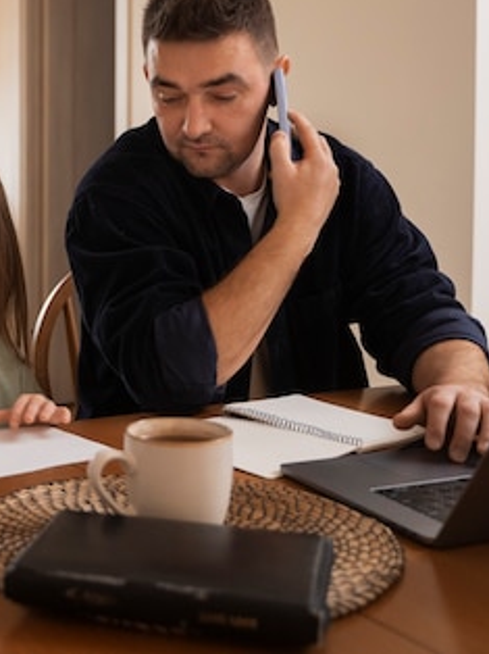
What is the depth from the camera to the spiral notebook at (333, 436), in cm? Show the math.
Edges: (234, 459), (420, 431)
Actual span across the view ≈ 20.6 cm
Span in the image = sqrt((420 - 234)^2 + (459 - 431)^2) = 188 px
Focal length ≈ 1290 px
Depth = focal length * actual span / span in the image = 1290 * 20.6 / 188 = 141.4 cm
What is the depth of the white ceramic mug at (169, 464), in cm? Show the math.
Edges: (87, 470), (233, 470)
Actual span across the view ≈ 11.0 cm
Span in the image = 233 - 87 = 146 px
Depth = focal length * actual span / span in the image = 1290 * 11.0 / 146 = 97.2 cm
